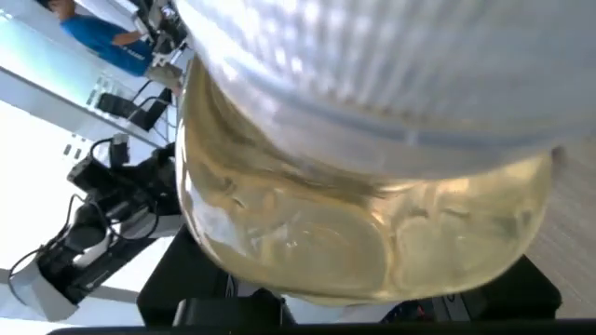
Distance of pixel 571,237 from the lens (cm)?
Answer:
About 32.8 centimeters
